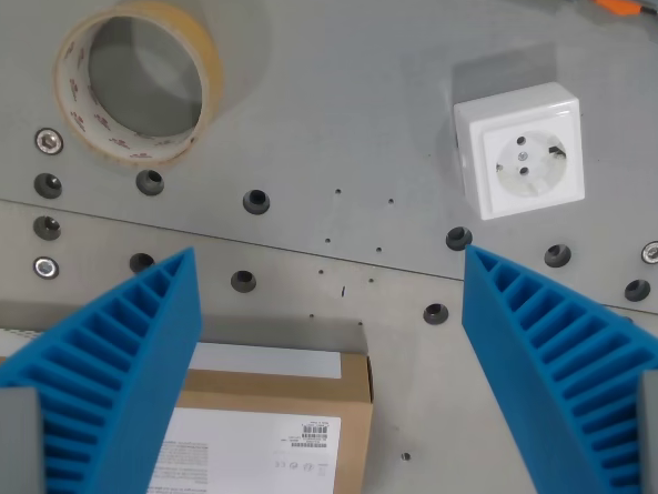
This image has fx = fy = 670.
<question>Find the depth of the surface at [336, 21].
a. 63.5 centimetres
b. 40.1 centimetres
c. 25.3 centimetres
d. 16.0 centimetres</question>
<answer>b. 40.1 centimetres</answer>
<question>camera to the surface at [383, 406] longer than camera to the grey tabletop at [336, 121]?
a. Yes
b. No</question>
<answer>a. Yes</answer>
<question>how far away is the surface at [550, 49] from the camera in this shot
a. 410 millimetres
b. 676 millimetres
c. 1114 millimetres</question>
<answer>a. 410 millimetres</answer>
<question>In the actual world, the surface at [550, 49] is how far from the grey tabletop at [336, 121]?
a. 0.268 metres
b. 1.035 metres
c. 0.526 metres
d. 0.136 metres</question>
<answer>d. 0.136 metres</answer>
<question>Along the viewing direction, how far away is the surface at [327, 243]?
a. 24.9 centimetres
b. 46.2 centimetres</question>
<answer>b. 46.2 centimetres</answer>
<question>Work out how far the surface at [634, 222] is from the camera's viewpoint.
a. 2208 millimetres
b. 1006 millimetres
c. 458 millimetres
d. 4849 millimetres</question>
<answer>c. 458 millimetres</answer>
